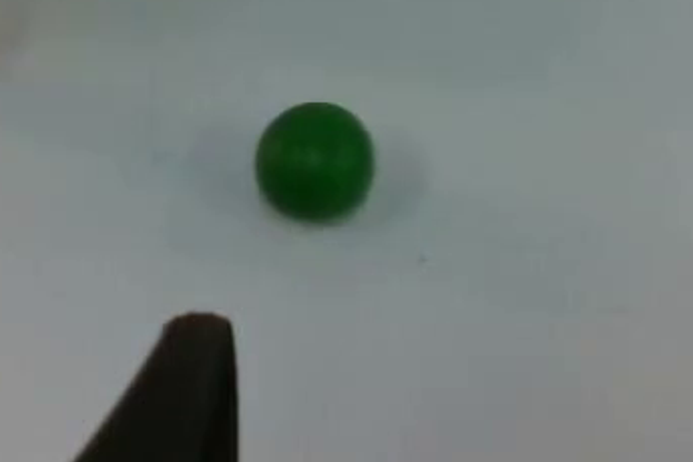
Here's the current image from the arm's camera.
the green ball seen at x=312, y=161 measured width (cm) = 4.3
